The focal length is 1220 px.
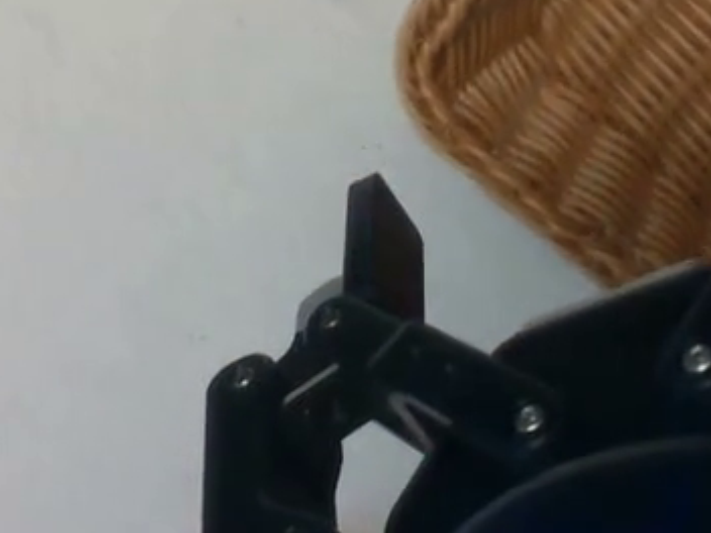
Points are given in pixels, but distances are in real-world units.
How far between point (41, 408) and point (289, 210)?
15.5 cm

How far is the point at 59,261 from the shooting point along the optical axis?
1.708ft

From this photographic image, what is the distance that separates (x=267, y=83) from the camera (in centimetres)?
46.9

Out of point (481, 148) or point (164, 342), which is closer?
point (481, 148)

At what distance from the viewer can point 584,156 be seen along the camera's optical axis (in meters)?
0.43

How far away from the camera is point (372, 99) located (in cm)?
46.4

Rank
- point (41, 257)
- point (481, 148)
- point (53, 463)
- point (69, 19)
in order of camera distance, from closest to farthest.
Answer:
point (481, 148)
point (69, 19)
point (41, 257)
point (53, 463)

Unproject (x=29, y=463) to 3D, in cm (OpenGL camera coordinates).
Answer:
(-14.7, -8.9, -56.9)

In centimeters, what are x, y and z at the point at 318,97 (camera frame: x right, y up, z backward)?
(-1.4, 6.4, -46.8)

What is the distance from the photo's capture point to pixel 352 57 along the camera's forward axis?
0.46 metres

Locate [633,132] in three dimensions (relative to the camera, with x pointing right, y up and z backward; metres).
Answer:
(0.099, 0.048, -0.434)

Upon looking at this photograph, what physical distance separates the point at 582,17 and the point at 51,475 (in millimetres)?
318

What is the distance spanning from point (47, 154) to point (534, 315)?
204 mm

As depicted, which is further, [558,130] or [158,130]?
[158,130]

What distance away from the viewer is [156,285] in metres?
0.52

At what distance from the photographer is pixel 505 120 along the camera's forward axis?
0.42m

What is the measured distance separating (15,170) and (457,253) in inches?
7.09

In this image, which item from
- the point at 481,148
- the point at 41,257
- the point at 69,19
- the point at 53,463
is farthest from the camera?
the point at 53,463

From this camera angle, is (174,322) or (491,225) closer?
(491,225)

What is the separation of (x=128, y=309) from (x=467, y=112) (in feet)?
0.62

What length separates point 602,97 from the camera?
432 millimetres

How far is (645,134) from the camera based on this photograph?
17.04 inches

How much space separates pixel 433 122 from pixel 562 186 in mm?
51
